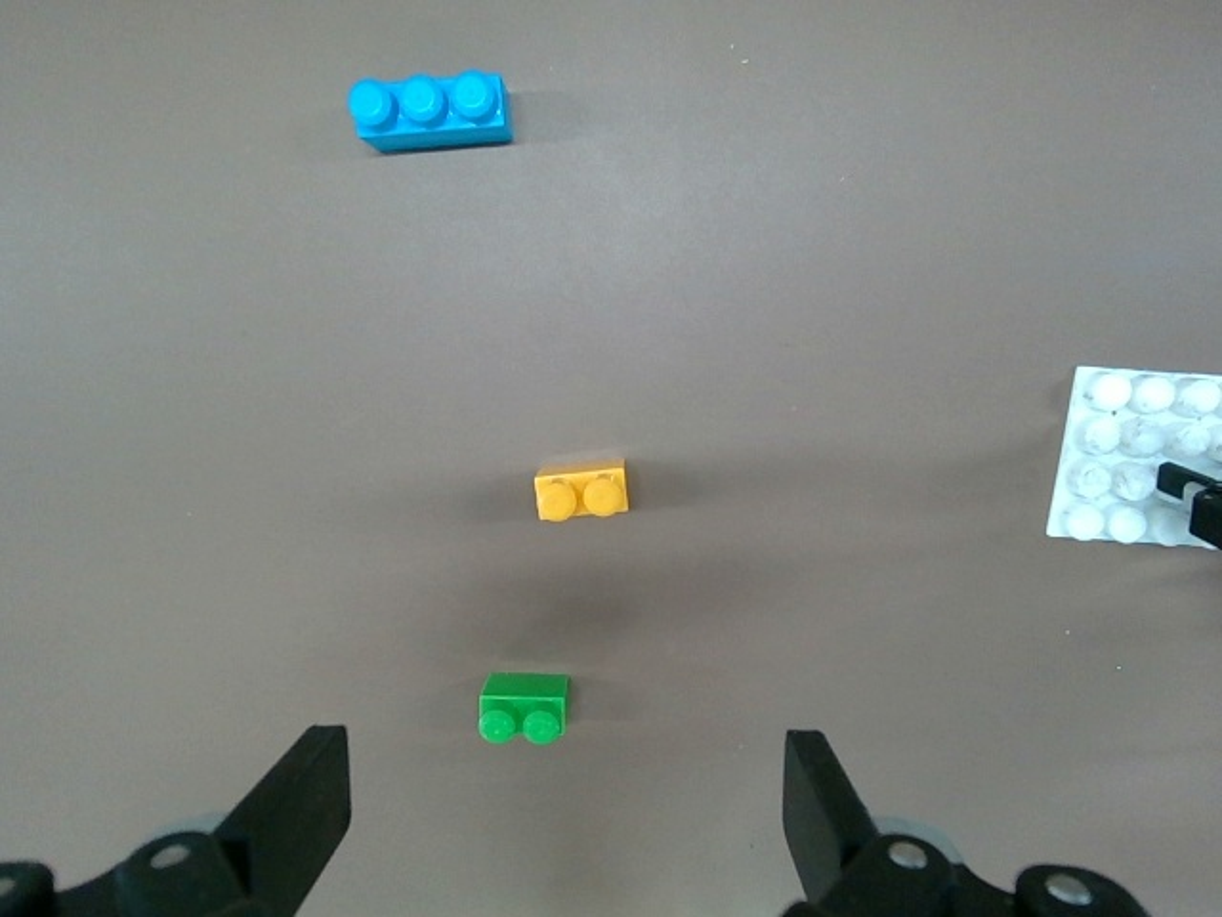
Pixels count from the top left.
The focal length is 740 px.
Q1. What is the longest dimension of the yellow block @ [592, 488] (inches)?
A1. 2

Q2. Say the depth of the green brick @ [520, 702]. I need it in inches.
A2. 21

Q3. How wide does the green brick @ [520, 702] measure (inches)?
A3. 2

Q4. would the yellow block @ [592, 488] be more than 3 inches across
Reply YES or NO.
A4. NO

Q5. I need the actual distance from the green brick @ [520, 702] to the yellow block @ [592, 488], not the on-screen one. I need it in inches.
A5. 7

